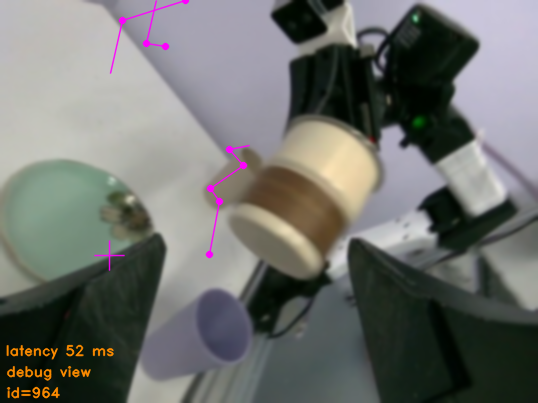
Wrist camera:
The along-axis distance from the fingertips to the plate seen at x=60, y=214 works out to 17.4 centimeters.
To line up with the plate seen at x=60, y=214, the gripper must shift left.
